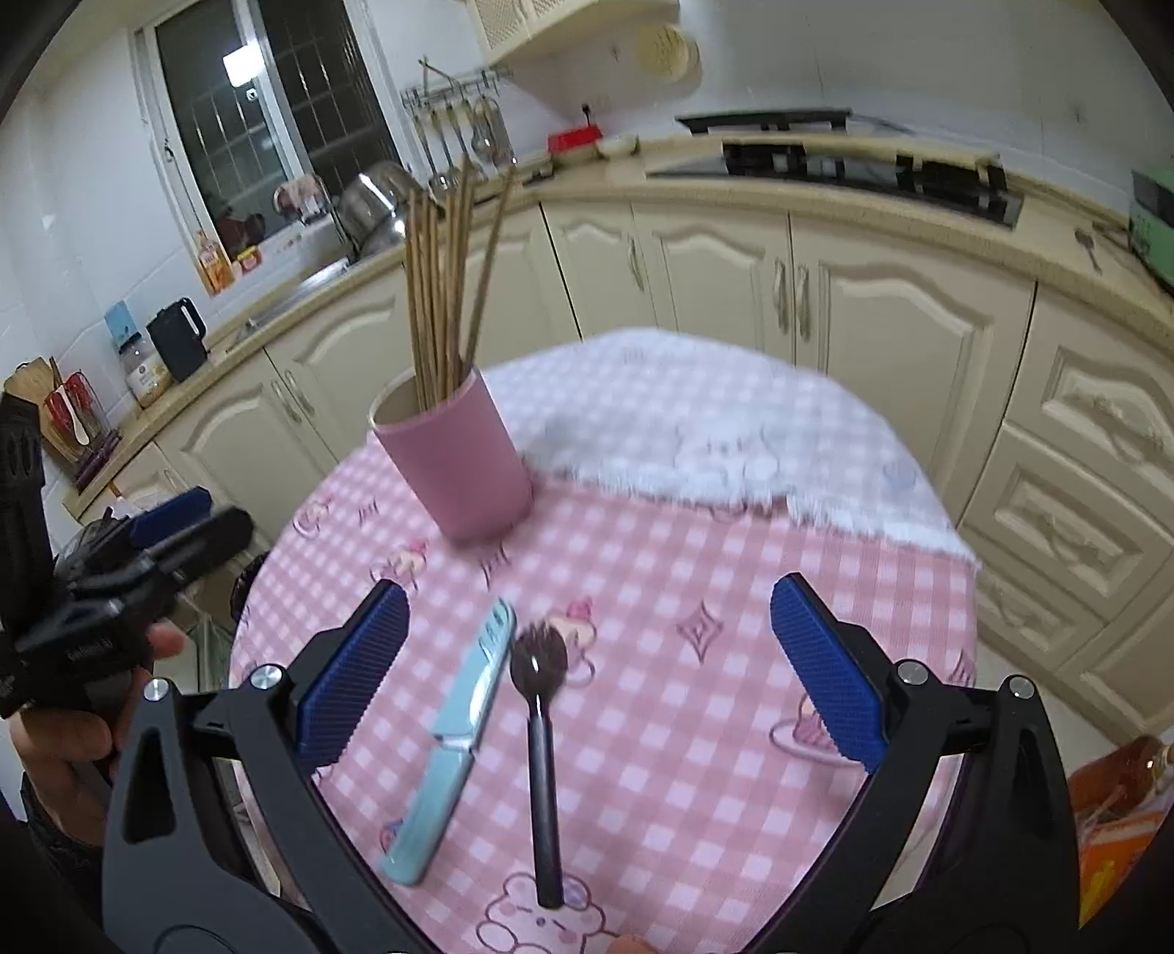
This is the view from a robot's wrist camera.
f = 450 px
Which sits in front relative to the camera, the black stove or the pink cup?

pink cup

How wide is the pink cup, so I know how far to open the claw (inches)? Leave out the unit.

3.0

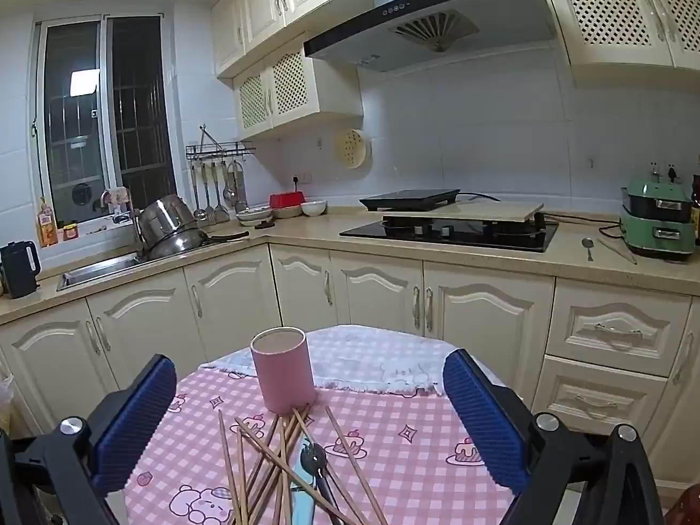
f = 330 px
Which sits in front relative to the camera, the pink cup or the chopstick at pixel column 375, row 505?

chopstick

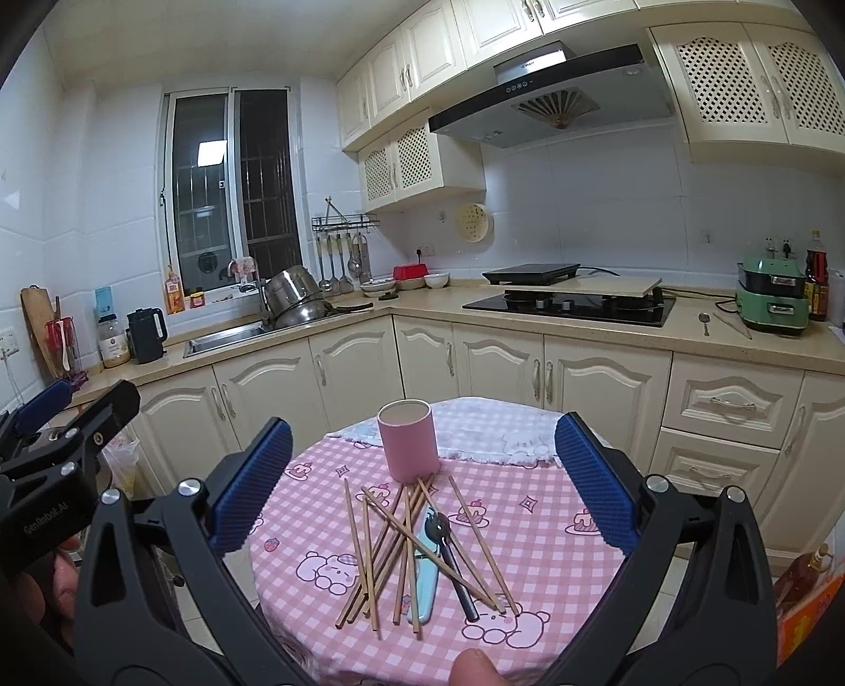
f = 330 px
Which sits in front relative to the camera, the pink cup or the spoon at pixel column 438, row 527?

spoon

